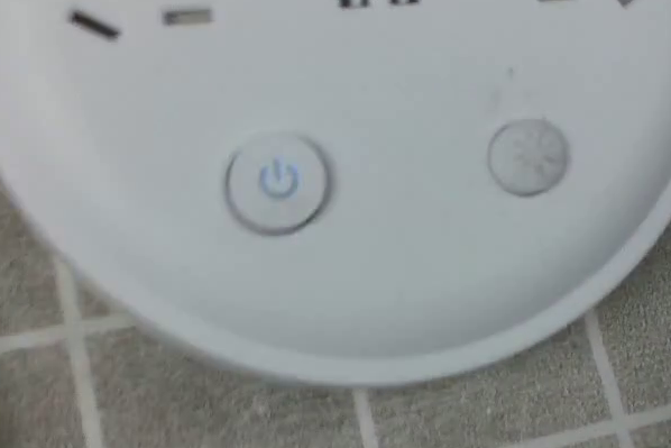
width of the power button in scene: 17 mm
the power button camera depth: 159 mm
